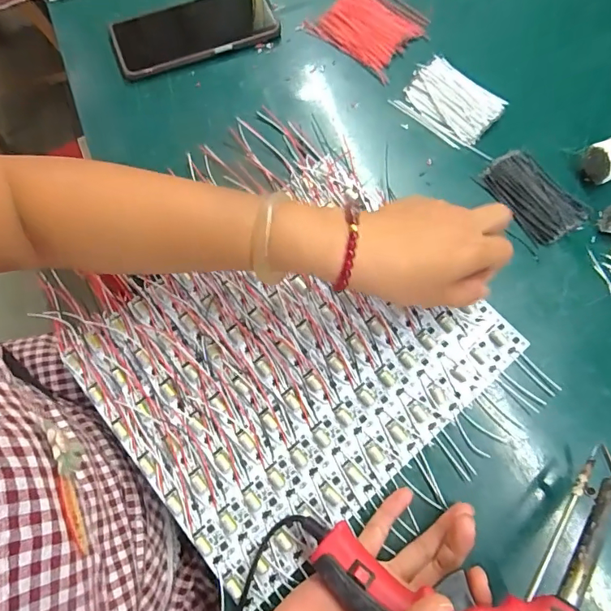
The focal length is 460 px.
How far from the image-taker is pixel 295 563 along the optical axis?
1.049 feet

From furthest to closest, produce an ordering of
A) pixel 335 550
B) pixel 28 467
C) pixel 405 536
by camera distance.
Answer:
pixel 405 536
pixel 335 550
pixel 28 467

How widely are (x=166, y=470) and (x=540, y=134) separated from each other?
0.435 meters

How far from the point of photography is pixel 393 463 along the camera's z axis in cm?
33.9

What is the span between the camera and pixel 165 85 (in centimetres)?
47.2

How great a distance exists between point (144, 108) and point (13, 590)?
41.6 centimetres

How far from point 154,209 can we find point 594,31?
463 mm

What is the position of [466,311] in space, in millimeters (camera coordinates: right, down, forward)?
(132, 6, 374)

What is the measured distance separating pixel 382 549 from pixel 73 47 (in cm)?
54.7

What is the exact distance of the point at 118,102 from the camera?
464 millimetres

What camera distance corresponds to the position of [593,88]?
43.3cm

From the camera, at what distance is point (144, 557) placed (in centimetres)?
36.1

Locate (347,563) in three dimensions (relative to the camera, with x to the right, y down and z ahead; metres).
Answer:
(0.026, 0.161, 0.281)

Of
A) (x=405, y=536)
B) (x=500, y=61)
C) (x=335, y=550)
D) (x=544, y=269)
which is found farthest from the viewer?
(x=500, y=61)

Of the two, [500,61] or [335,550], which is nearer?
[335,550]

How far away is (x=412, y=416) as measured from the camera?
0.350 meters

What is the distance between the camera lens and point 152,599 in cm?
36.0

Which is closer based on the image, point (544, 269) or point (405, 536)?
point (405, 536)

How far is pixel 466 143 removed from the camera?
431 millimetres

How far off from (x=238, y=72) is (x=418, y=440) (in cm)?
39.6

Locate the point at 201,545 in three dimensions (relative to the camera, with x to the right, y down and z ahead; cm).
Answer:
(-7.3, 17.0, 32.1)

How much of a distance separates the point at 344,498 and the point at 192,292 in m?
0.204

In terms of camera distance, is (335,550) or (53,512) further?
(335,550)
